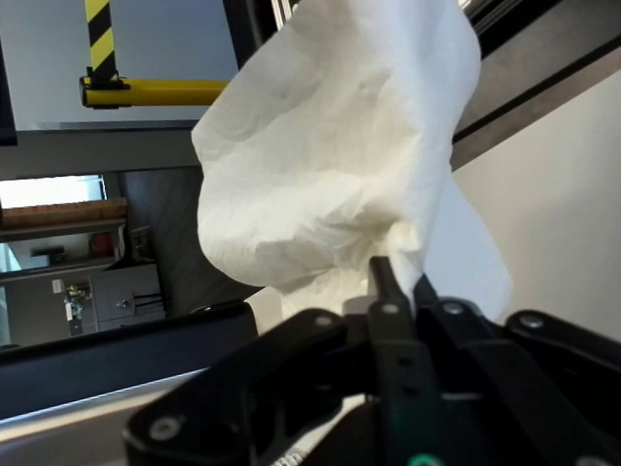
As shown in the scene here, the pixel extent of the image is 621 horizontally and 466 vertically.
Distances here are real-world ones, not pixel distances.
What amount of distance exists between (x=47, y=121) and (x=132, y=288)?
3.861 metres

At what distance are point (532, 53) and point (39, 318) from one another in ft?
22.840

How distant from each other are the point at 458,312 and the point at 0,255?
23.889 ft

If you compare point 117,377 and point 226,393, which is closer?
point 226,393

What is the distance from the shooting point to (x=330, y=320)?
0.394ft

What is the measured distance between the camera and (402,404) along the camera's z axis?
0.276ft

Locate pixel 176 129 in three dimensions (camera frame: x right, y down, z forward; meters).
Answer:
(-0.853, -0.663, 3.025)

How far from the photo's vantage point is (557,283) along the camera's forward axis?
0.261 metres

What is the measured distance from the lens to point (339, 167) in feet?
0.593

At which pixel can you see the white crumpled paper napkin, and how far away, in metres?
[328, 175], 0.184 metres

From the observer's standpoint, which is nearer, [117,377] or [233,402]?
[233,402]

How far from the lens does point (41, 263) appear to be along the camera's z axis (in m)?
6.338

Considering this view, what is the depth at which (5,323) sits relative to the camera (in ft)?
19.471

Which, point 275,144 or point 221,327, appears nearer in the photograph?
point 275,144

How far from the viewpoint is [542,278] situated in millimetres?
269

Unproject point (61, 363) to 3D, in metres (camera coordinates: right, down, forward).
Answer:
(-0.334, 0.175, 0.631)

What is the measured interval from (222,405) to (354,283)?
101mm

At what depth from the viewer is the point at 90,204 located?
21.110ft
